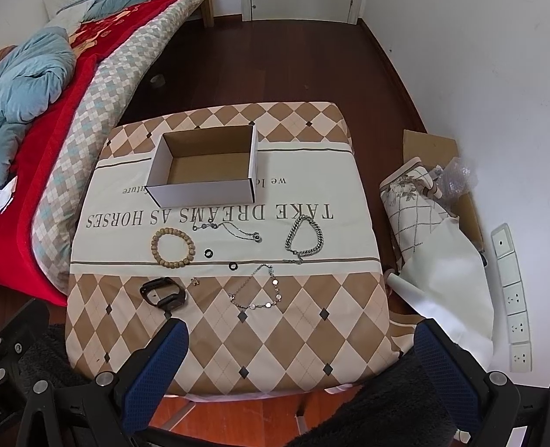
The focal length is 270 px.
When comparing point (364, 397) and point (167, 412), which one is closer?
point (364, 397)

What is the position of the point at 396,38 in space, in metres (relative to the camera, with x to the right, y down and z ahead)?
(0.675, -1.120, 1.190)

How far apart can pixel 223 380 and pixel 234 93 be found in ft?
4.317

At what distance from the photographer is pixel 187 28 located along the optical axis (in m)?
1.768

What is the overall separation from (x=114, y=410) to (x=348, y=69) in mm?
1740

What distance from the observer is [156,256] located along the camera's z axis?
0.420m

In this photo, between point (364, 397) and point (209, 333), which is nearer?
point (364, 397)

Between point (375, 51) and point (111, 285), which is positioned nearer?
point (111, 285)

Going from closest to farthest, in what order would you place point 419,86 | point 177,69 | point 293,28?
1. point 419,86
2. point 177,69
3. point 293,28

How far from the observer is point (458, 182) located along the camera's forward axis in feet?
2.447

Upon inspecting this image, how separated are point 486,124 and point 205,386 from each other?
102.0 centimetres

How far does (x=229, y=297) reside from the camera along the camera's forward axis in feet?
1.285

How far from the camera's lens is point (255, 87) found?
1304mm

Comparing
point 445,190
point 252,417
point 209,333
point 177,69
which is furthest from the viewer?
point 177,69

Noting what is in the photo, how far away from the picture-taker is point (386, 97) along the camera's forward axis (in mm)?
1280

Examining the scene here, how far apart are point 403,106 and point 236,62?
1.008m

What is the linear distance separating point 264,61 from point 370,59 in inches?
27.38

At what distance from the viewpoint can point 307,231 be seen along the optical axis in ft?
1.433

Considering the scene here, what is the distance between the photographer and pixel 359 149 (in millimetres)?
1100

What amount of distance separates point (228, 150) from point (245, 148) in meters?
0.034

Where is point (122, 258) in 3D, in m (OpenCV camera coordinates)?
(-0.274, 0.056, 0.423)

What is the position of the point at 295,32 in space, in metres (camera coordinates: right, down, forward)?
(0.114, -1.451, 1.650)

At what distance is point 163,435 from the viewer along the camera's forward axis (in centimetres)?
30.8
